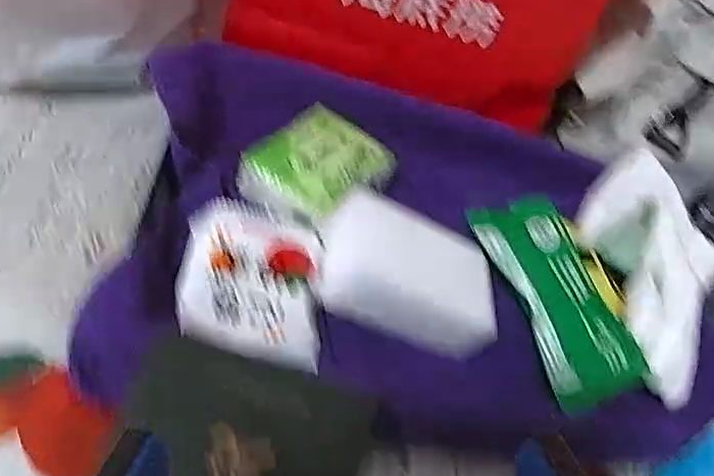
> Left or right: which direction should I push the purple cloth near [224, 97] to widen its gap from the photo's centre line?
Left.
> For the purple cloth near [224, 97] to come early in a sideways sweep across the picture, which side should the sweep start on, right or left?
Left.
